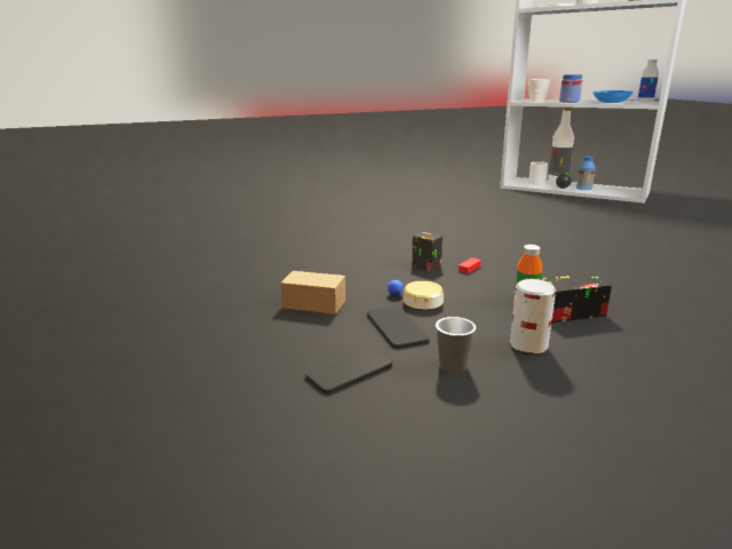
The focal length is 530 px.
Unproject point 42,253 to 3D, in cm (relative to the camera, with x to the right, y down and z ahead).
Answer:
(-93.0, -6.1, 150.4)

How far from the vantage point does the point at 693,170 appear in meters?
2.44

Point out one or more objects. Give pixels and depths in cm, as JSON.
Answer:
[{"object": "box", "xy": [579, 296], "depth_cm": 107.2}, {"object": "cup", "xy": [454, 343], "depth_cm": 88.2}]

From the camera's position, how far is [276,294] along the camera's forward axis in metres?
1.22

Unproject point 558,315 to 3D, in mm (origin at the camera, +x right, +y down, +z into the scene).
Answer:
(382, 81, 1077)

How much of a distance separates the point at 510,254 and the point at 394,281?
422 millimetres

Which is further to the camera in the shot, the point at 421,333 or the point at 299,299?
the point at 299,299

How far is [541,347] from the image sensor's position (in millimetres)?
959

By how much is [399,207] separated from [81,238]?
3.458 feet

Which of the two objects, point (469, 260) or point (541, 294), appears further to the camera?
point (469, 260)

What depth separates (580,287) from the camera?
1068mm

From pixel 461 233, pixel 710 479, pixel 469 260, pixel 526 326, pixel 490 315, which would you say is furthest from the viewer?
pixel 461 233

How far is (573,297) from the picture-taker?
1.07m

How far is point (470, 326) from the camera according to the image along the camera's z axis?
36.03 inches

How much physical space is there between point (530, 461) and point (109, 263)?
118.5cm

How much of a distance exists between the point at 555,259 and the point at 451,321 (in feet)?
2.00

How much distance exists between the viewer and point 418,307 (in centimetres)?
113.3

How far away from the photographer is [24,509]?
0.63m
